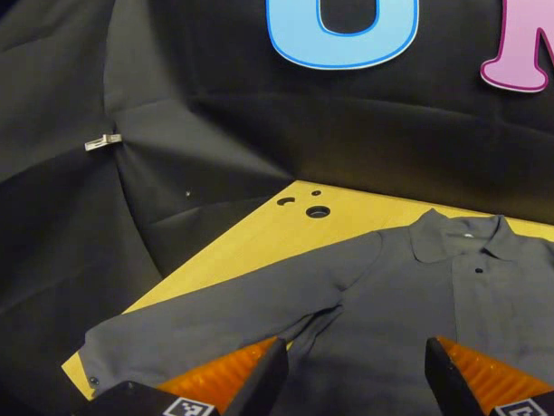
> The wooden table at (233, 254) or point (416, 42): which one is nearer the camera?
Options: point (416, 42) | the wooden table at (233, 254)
point (416, 42)
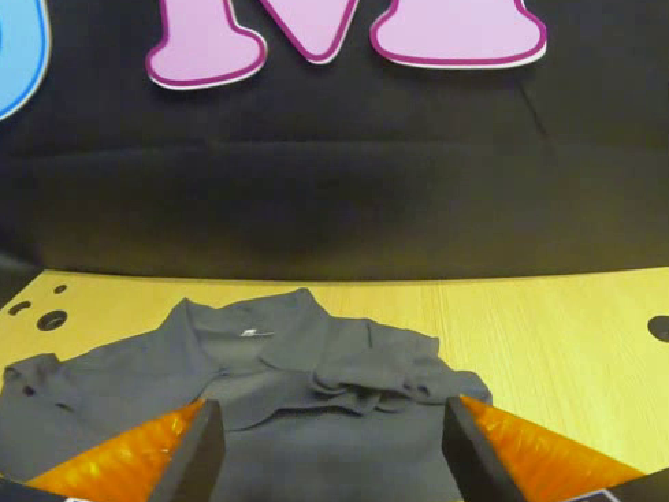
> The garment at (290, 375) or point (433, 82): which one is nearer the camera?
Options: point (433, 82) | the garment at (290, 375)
point (433, 82)
